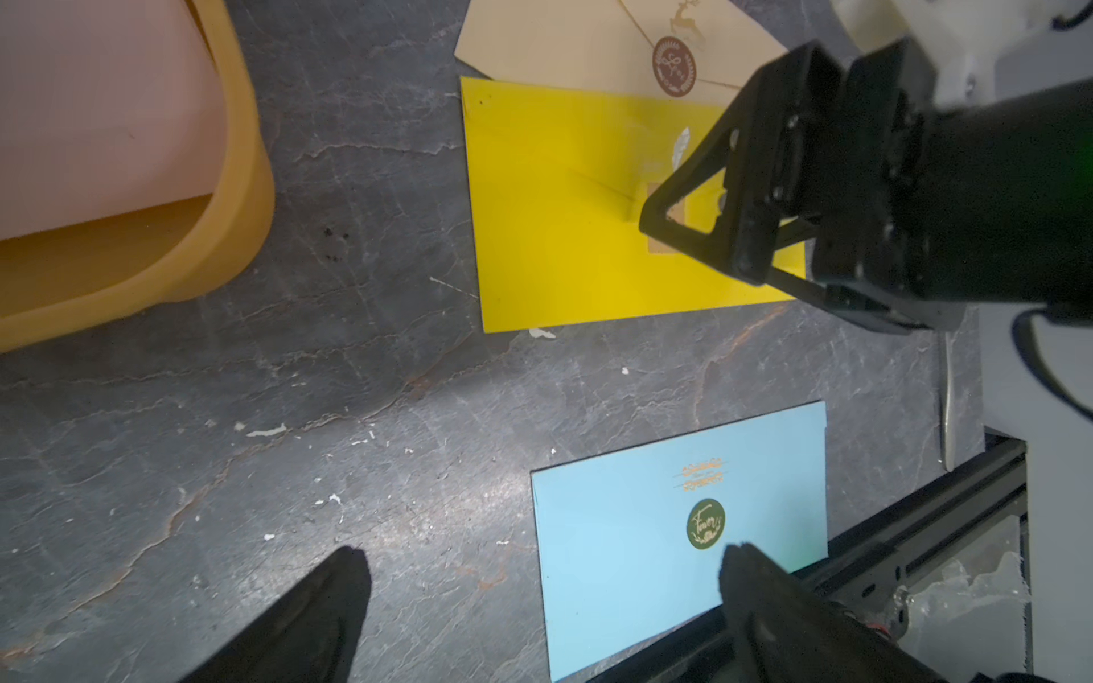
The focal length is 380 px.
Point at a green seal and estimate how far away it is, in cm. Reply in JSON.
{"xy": [707, 513], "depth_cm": 24.1}
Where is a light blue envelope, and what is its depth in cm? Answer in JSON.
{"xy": [632, 544], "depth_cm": 22.2}
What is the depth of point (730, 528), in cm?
24.8
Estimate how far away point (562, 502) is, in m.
0.21
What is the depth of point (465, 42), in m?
0.18
